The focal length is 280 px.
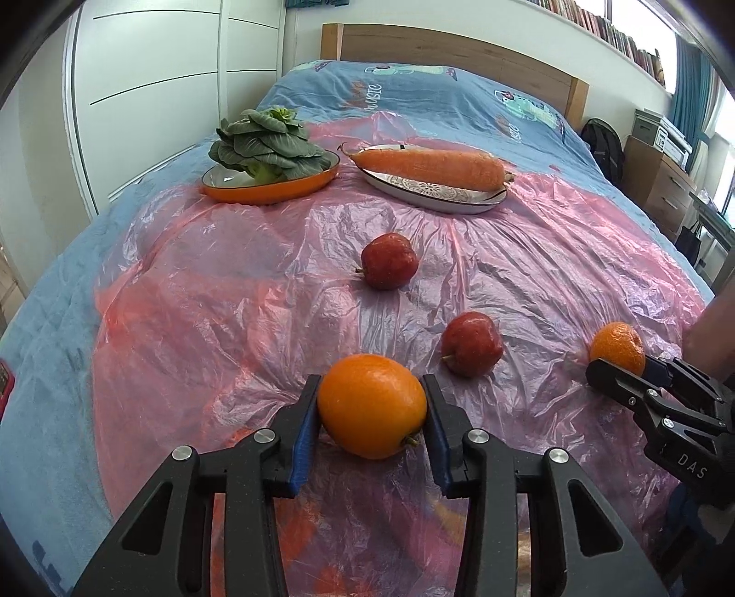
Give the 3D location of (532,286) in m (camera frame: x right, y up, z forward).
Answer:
(0.122, 0.018, 0.185)

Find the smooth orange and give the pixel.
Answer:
(372, 407)

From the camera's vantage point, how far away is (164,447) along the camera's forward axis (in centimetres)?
8.9

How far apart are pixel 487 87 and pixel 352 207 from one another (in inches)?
44.19

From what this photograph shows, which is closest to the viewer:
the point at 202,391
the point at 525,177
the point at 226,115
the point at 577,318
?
the point at 202,391

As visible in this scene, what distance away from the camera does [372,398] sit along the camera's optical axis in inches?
3.55

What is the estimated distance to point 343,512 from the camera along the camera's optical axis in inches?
3.53

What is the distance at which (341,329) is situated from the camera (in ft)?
0.485

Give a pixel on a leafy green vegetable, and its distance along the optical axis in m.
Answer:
(264, 145), 0.249 m

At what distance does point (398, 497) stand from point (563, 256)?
248 mm

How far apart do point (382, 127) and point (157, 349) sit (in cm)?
45.1

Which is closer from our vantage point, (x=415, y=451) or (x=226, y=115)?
(x=415, y=451)

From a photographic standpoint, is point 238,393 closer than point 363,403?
No

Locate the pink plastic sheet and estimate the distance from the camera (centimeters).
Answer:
(230, 322), 13.2 centimeters

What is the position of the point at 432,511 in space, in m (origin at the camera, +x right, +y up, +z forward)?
(0.026, -0.083, 0.093)

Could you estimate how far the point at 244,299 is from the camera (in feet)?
0.472

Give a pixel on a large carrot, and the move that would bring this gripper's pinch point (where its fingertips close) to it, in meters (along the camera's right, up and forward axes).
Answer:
(427, 168), offset (0.065, 0.190, 0.145)

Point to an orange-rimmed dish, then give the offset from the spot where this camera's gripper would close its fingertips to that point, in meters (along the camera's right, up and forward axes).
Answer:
[271, 191], offset (-0.093, 0.150, 0.112)

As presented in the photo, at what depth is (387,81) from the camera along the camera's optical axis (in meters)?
0.778

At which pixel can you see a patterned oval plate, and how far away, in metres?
[437,195], 0.267 metres

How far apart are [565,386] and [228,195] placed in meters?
0.324

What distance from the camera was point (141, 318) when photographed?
0.127 m

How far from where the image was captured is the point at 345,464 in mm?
104
